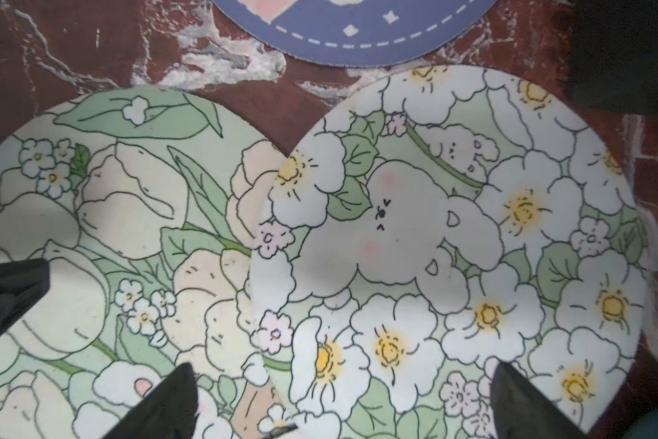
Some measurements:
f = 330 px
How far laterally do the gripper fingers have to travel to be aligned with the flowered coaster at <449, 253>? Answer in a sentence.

The TCP must translate sideways to align with the flowered coaster at <449, 253>, by 0.048 metres to the right.

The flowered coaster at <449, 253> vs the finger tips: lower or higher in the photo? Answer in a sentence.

In the photo, the flowered coaster at <449, 253> appears higher than the finger tips.

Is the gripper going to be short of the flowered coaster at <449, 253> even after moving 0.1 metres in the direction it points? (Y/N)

N

